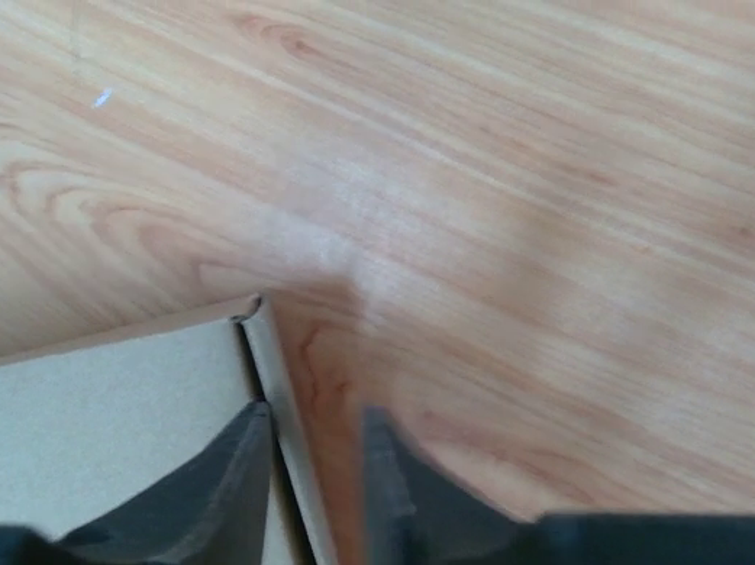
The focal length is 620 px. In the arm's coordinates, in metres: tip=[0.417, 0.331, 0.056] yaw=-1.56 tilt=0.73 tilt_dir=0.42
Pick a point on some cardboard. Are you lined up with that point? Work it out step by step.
Cardboard: at (23, 441)
Going straight down, the gripper lands at: (335, 381)
Gap right in the image ≈ -0.084 m
Gap up in the image ≈ -0.016 m
Image right, in the arm's axes = (cos(yaw), sin(yaw)) = (cos(-1.56), sin(-1.56)) = (0.011, -1.000)
Image up, in the arm's axes = (-sin(yaw), cos(yaw)) = (1.000, 0.011)
Move = gap right · image right + gap up · image up = -0.084 · (0.011, -1.000) + (-0.016) · (1.000, 0.011) = (-0.017, 0.084) m
New position = tip + move = (0.417, 0.331) + (-0.017, 0.084) = (0.400, 0.415) m
Distance to move = √((-0.017)² + 0.084²) = 0.086 m
Lined up (within 0.02 m)? 0.086 ≥ 0.02, so no
